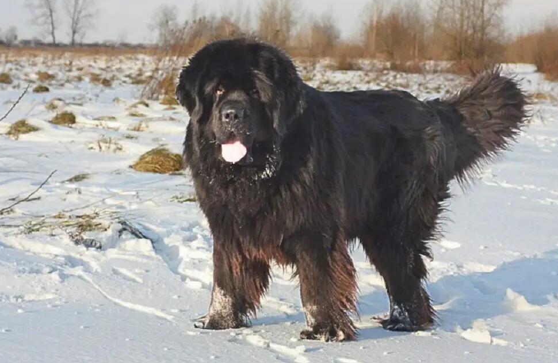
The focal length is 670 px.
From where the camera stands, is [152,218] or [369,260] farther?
[152,218]

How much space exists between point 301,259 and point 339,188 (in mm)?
395

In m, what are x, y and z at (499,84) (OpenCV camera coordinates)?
(1.42, -0.63, 4.31)

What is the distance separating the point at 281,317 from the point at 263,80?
1.30 m

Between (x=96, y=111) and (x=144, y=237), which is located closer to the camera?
(x=144, y=237)

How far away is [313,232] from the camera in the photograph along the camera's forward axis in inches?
127

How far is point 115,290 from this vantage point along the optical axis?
3712 millimetres

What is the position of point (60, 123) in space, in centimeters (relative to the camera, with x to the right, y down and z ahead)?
(-324, -86, 990)

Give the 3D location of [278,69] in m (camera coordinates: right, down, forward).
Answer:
(0.00, -0.53, 3.16)

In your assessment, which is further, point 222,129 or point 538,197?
point 538,197

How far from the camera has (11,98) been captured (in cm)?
1383

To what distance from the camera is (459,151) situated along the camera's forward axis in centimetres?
418

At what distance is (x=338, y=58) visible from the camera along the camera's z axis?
91.6ft

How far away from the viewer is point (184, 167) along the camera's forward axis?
3458mm

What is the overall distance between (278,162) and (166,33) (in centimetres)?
1059

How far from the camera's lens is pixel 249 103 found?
314 centimetres

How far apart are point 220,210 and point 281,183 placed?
332 mm

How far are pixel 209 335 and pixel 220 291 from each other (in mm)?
332

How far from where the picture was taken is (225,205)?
3.21 m

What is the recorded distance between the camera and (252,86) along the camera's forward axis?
3.16m

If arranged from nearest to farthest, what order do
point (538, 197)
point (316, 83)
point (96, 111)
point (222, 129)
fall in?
point (222, 129), point (538, 197), point (96, 111), point (316, 83)

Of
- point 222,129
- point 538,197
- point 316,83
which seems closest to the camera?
point 222,129

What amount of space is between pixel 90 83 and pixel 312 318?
18214 millimetres
